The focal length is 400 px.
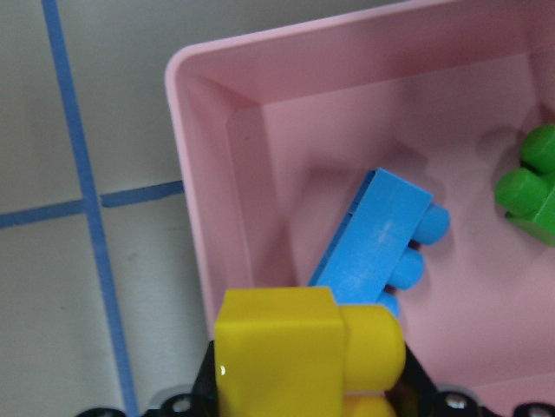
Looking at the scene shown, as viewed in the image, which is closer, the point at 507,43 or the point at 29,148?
the point at 507,43

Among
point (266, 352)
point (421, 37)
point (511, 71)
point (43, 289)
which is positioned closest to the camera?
point (266, 352)

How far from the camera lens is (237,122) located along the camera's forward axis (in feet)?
0.898

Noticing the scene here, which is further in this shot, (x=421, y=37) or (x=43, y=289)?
(x=43, y=289)

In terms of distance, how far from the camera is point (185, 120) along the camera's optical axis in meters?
0.190

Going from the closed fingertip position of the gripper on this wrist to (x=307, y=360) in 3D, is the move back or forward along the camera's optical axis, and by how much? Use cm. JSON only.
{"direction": "back", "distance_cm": 4.3}

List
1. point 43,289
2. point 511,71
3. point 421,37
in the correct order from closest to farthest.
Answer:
point 421,37 → point 511,71 → point 43,289

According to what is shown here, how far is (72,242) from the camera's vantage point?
0.939ft

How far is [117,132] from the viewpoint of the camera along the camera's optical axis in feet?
0.918

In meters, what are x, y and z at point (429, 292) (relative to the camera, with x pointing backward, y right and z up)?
(-0.283, 0.105, -0.060)

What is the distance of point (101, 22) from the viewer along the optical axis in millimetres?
274

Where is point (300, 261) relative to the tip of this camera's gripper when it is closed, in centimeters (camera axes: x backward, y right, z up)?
(-12.2, 0.2, 2.0)

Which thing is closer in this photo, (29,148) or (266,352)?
(266,352)

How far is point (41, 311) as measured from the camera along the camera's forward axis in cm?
29.1

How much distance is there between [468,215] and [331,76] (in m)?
0.135

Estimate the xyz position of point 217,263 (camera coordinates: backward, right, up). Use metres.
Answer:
(-0.201, -0.032, -0.028)

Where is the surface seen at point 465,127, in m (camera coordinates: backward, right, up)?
(-0.273, 0.125, 0.055)

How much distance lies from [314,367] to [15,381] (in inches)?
11.22

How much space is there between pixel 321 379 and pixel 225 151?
18.3 cm

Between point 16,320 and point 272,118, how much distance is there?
0.776 feet

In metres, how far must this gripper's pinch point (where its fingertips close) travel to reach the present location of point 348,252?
0.096

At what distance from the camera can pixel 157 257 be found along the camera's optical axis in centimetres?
28.7

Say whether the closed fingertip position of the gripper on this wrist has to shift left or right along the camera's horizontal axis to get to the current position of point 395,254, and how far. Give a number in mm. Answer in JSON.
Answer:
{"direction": "right", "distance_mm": 58}

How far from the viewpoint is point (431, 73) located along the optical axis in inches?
10.63

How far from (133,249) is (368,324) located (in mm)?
206

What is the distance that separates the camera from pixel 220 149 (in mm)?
256

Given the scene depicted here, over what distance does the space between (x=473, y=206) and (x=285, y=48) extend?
0.174 metres
